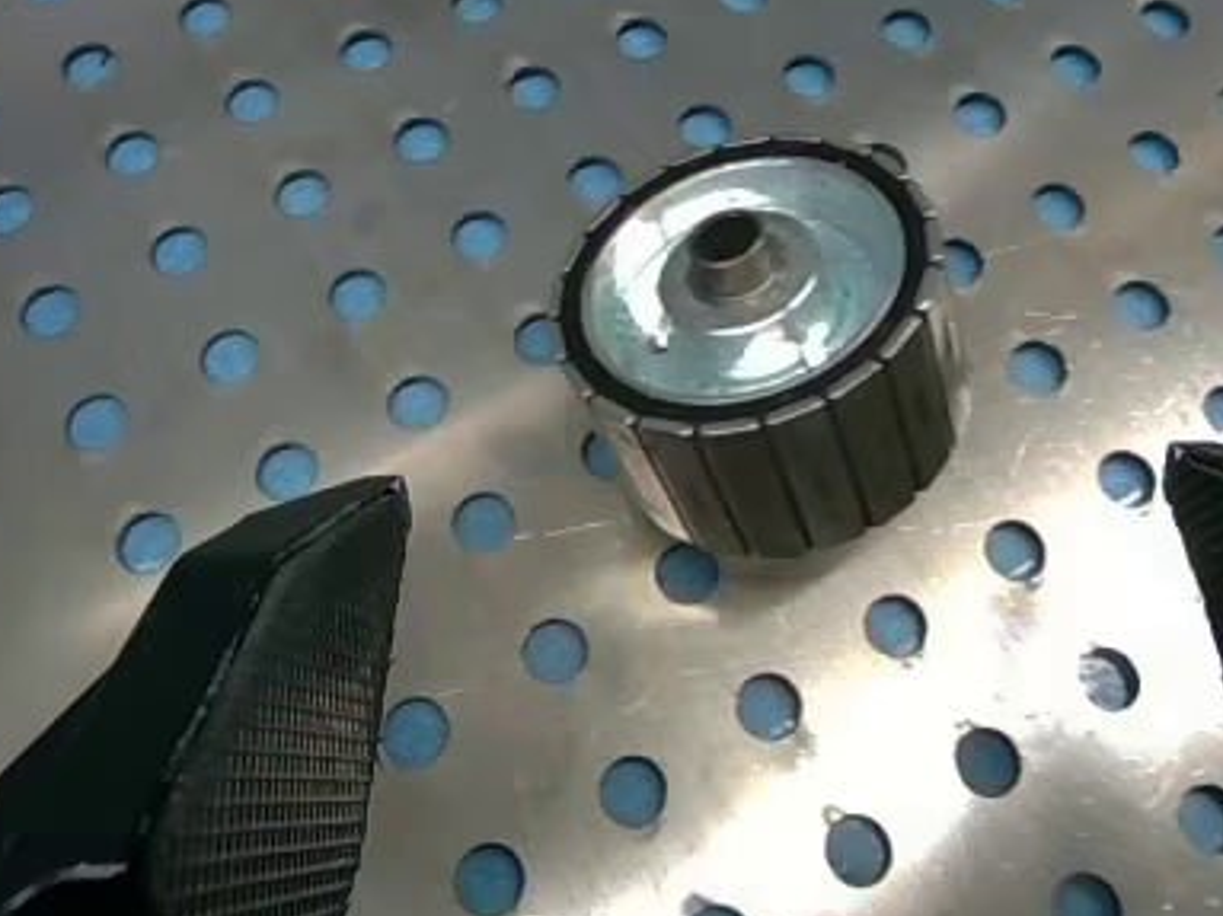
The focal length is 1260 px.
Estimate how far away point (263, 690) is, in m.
0.075
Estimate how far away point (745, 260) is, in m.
0.117
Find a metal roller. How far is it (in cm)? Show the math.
Location: (755, 330)
Edge pixels: (727, 147), (794, 553)
Span in the image = √((794 - 727)² + (553 - 147)²) = 411 px
True span ≈ 4.1 cm
Depth = focal length · true span / span in the image = 1260 · 4.1 / 411 = 12.6 cm
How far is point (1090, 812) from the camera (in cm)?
12.4
